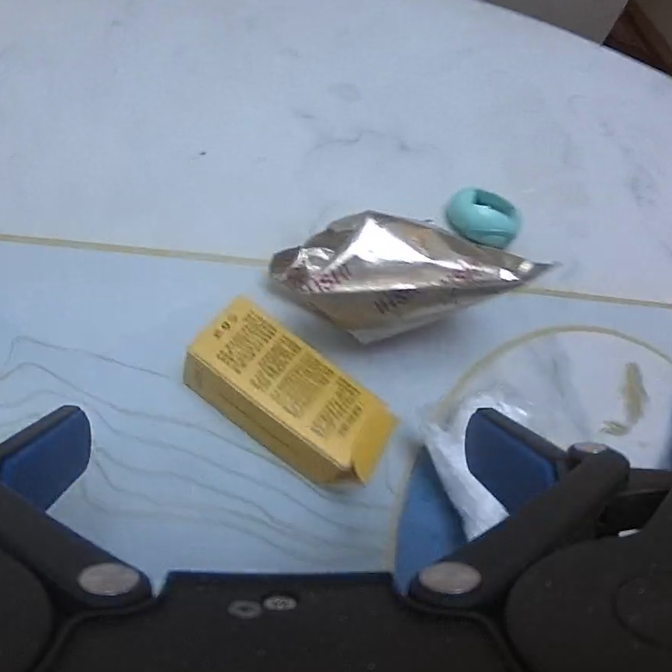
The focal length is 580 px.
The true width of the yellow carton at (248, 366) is 40 millimeters.
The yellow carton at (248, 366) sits 203 millimeters from the camera.
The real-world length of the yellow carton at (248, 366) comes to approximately 78 millimeters.
